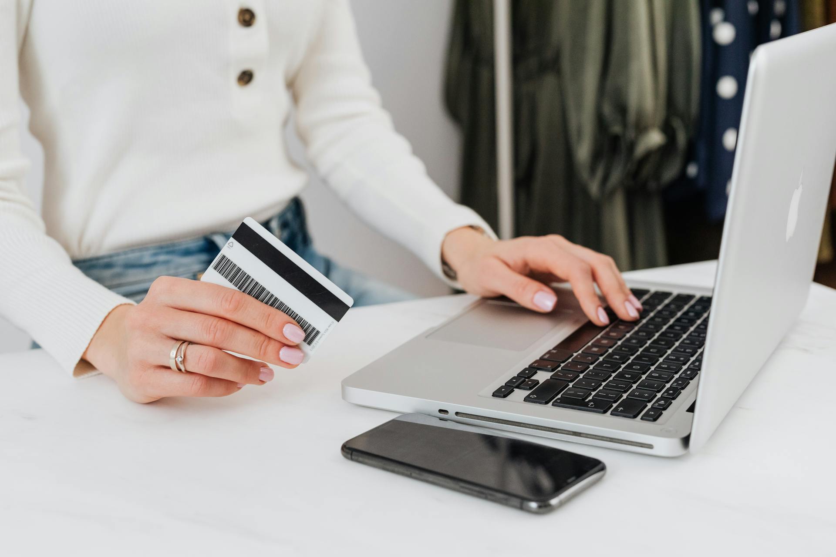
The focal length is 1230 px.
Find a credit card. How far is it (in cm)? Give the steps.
Pixel: (279, 280)
Opposite edges: (227, 244), (336, 322)
Size in pixels = √((336 - 227)² + (322 - 244)²) = 134 px
Real size ≈ 7.8 cm
Depth = focal length · real size / size in pixels = 1230 · 7.8 / 134 = 71.6 cm
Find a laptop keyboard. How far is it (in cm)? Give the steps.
Pixel: (622, 360)
Opposite edges: (497, 397), (707, 325)
Size in pixels = √((707 - 497)² + (397 - 325)²) = 222 px
Real size ≈ 13.7 cm
Depth = focal length · real size / size in pixels = 1230 · 13.7 / 222 = 75.9 cm
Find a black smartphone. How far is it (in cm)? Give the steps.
Pixel: (475, 462)
Opposite edges: (349, 439), (598, 479)
Size in pixels = √((598 - 349)² + (479 - 439)²) = 252 px
Real size ≈ 13.3 cm
Depth = focal length · real size / size in pixels = 1230 · 13.3 / 252 = 64.9 cm
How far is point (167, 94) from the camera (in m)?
1.009
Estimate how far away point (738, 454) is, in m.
0.670
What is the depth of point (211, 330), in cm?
72.7
